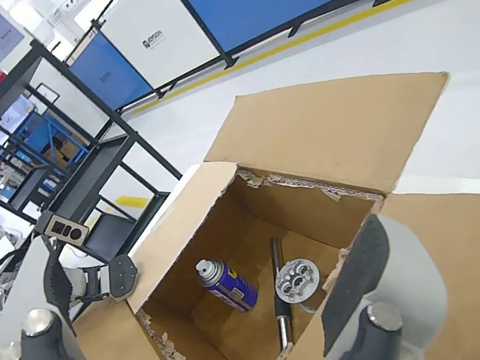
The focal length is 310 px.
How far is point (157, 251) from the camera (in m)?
0.424
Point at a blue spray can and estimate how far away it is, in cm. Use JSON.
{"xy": [229, 285], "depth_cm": 42.1}
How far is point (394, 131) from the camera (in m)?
0.264
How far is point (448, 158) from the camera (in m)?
1.054
